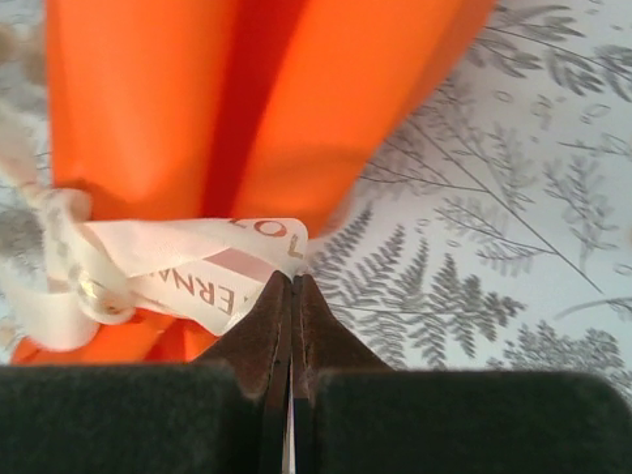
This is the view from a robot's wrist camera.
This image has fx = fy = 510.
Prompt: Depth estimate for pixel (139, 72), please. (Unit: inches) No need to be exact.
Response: About 7 inches.

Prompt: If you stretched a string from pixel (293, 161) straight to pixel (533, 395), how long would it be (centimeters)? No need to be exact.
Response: About 16 centimeters.

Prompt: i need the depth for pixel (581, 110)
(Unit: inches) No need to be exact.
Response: About 9 inches.

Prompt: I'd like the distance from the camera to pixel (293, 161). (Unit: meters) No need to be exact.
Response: About 0.19 meters.

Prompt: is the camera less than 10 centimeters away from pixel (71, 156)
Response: Nope.

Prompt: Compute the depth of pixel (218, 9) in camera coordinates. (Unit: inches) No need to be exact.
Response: About 7 inches.

